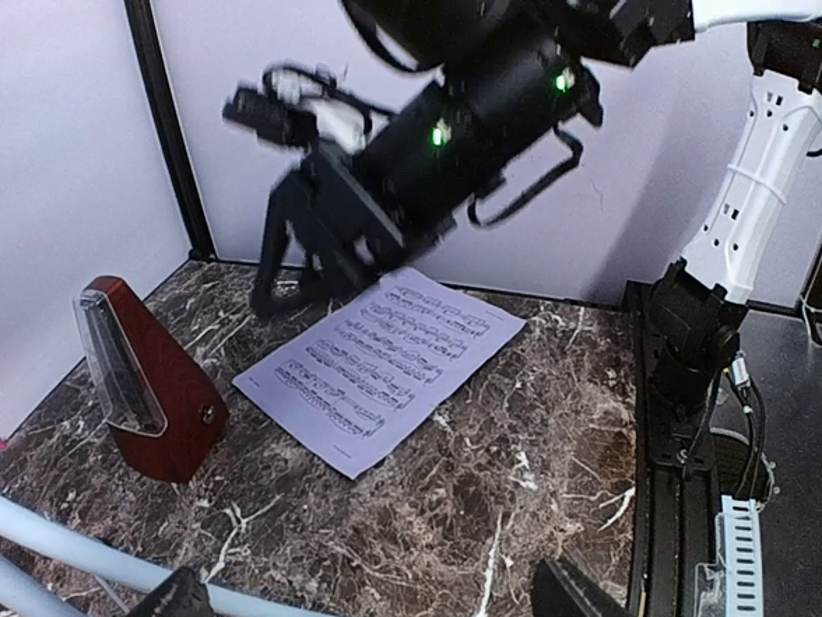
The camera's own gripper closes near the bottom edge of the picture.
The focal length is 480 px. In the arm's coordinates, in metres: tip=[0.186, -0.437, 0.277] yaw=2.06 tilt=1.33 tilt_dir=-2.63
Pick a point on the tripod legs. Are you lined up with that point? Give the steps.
Tripod legs: pixel (95, 568)
Spot straight below the gripper: below the image
Gap right in the image ≈ -0.109 m
Gap up in the image ≈ 0.023 m
Image right, in the arm's axes = (cos(yaw), sin(yaw)) = (cos(2.06), sin(2.06)) = (-0.470, 0.883)
Image up, in the arm's axes = (-sin(yaw), cos(yaw)) = (-0.883, -0.470)
Move = gap right × image right + gap up × image up = -0.109 × (-0.470, 0.883) + 0.023 × (-0.883, -0.470) = (0.031, -0.107) m
New position = tip + move = (0.186, -0.437) + (0.031, -0.107) = (0.217, -0.544) m
Distance to move = √(0.031² + (-0.107)²) = 0.111 m
Lined up (within 0.02 m)? 0.111 ≥ 0.02, so no
